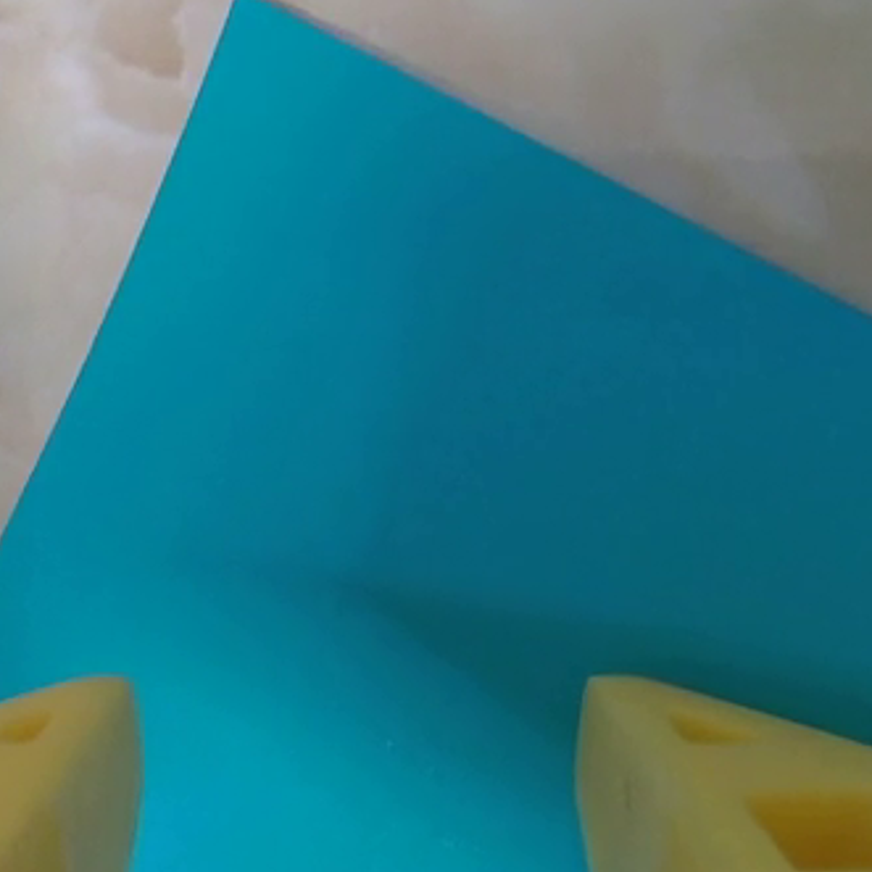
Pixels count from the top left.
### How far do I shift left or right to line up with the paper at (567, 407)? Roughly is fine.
2 cm to the right

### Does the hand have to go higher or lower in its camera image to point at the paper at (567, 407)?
Up

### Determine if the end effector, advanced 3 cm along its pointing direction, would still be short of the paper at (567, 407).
No

